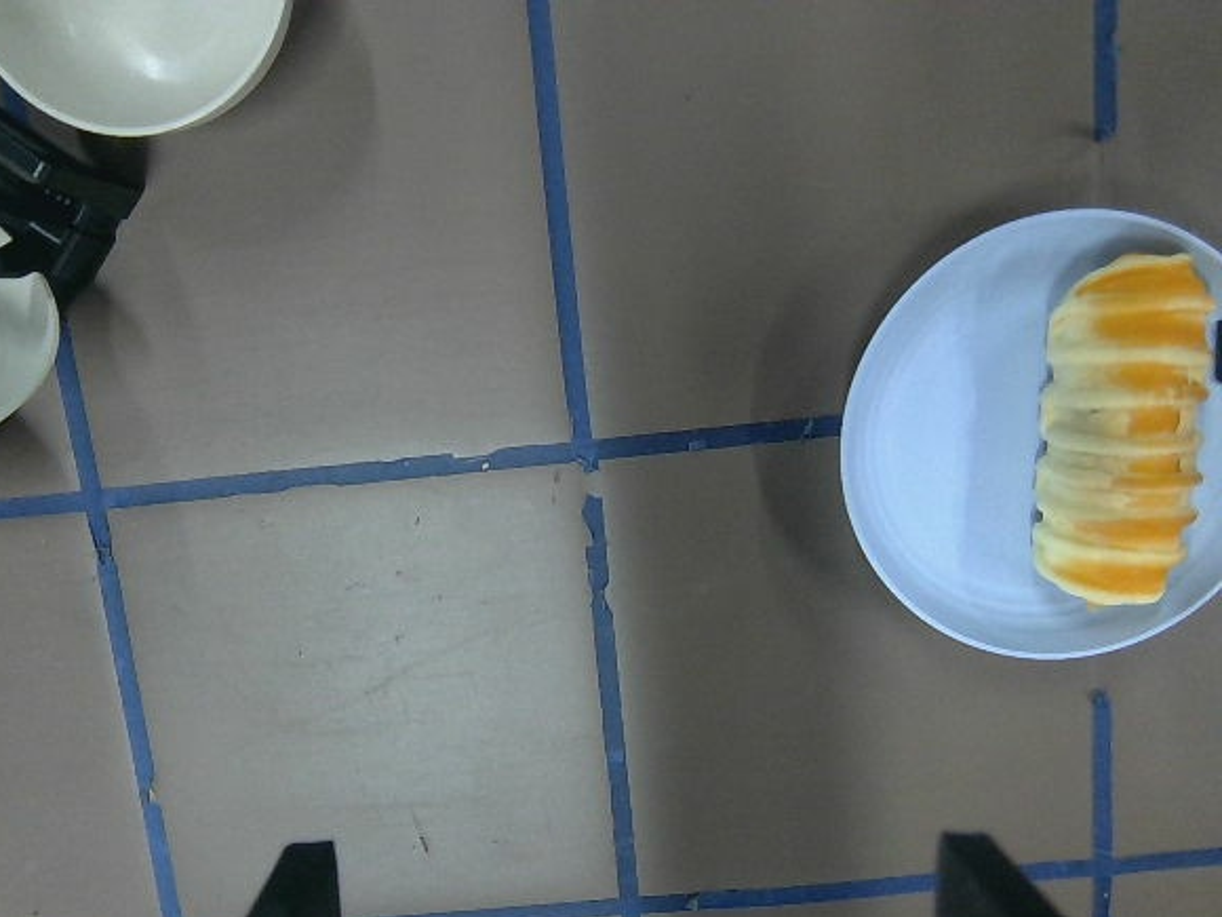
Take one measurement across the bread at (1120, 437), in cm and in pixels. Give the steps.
True span ~ 15.3 cm
Edge pixels: (1106, 605), (1136, 254)
Span in the image = sqrt((1136 - 1106)**2 + (605 - 254)**2) = 352 px
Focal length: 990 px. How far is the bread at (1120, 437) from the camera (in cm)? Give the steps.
Distance from the camera = focal length * true span / span in the image = 990 * 15.3 / 352 = 43.0 cm
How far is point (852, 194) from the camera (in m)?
0.448
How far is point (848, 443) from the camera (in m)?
0.452
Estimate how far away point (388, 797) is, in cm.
51.6
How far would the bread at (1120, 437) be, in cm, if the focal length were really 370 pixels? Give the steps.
Distance from the camera = focal length * true span / span in the image = 370 * 15.3 / 352 = 16.1 cm
